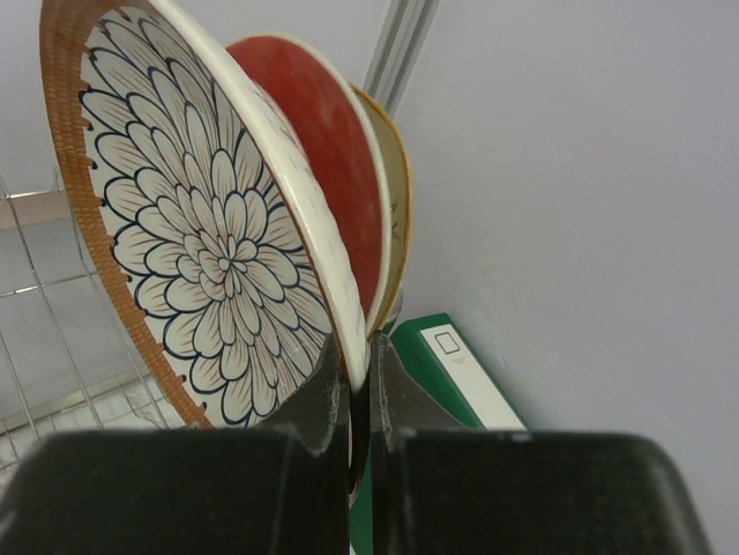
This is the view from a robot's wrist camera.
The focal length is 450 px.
**Question:** Any idea how far point column 141, row 146 is from point column 678, row 167?
[1] 18.4 cm
[2] 33.2 cm
**Answer:** 2

**Question:** Any idea how far point column 54, row 287 is from point column 119, row 239?
[1] 43.4 cm
[2] 76.4 cm
[3] 24.7 cm
**Answer:** 3

**Question:** Any idea how far point column 373, row 274 is from point column 290, row 239?
[1] 1.2 cm
[2] 0.6 cm
[3] 5.7 cm
[4] 2.7 cm
**Answer:** 3

**Question:** camera to point column 141, row 146 distance pls
[1] 13.3 cm
[2] 8.5 cm
[3] 20.7 cm
[4] 32.2 cm
**Answer:** 3

**Question:** Does point column 678, row 241 or point column 290, row 239 sit farther from the camera?
[1] point column 678, row 241
[2] point column 290, row 239
**Answer:** 1

